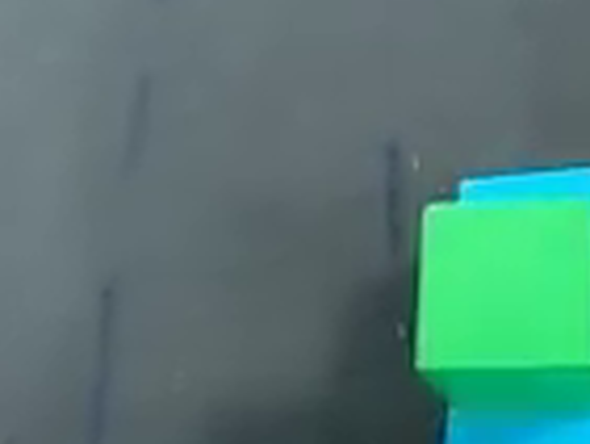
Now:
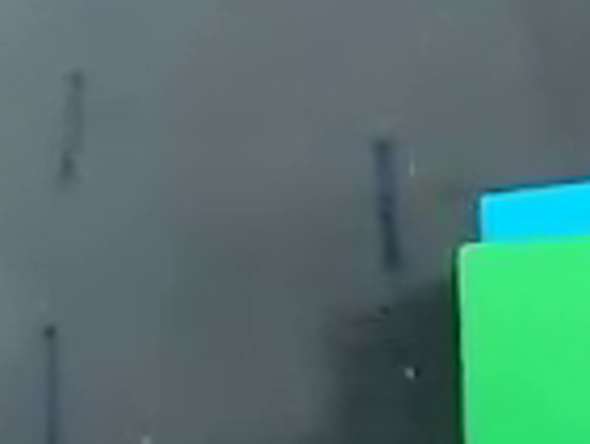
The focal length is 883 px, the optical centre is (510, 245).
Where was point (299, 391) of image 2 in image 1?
[310, 345]
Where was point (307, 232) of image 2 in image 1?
[327, 216]
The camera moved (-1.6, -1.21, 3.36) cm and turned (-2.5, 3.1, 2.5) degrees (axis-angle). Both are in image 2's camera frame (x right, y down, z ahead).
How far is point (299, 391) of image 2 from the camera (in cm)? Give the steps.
Same point in image 1: (310, 345)
Lens distortion: too large to triangulate
Depth: about 17.3 cm
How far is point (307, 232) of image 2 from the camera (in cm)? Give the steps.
Same point in image 1: (327, 216)
Lens distortion: small
Corrected for the turn = (327, 216) rotated by (2.5, -3.1, -2.5) degrees = (274, 186)
Parallax in y = 186 - 232 = -46 px
Pixels from centre = 186 - 245 = -59 px
Depth = (focal length * move down - pixels from centre * move ahead) / parallax = (883 * (-1.21) - (-59) * 3.36) / (-46) = (-1068.43 - (-198.24)) / (-46) = -870.19 / (-46) = 18.9 cm
